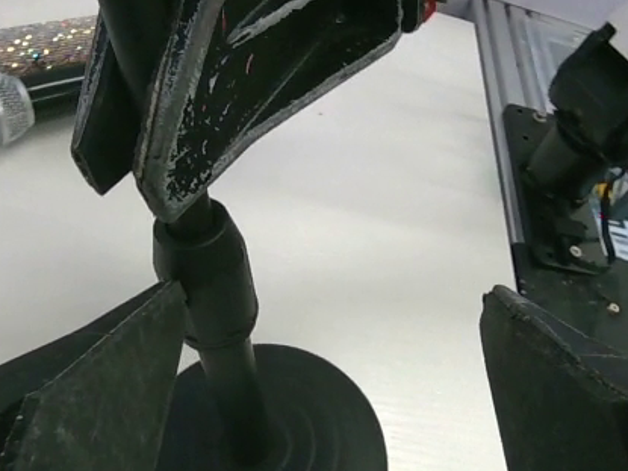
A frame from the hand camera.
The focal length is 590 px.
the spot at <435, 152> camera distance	53.5 cm
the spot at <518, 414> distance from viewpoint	11.8 cm
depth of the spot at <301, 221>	44.8 cm
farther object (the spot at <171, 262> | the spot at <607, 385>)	The spot at <171, 262>
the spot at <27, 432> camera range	7.7 cm
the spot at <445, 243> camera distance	47.3 cm
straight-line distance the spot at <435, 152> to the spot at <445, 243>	10.3 cm
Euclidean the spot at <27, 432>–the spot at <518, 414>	8.9 cm
